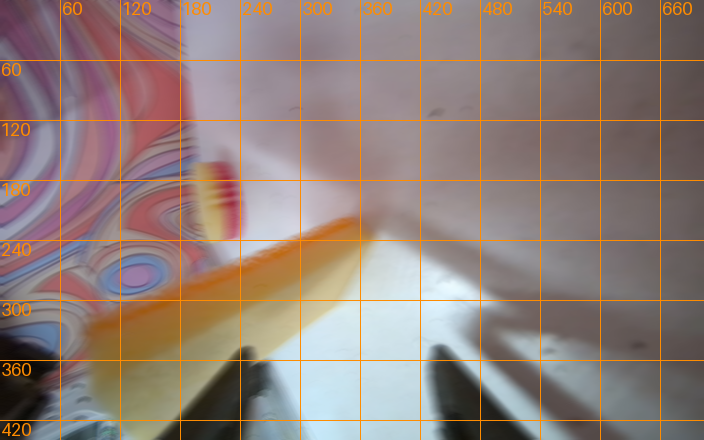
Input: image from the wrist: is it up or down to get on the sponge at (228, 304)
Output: up
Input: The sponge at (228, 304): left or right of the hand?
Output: left
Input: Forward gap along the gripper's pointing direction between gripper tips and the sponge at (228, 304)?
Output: 0.3 inches
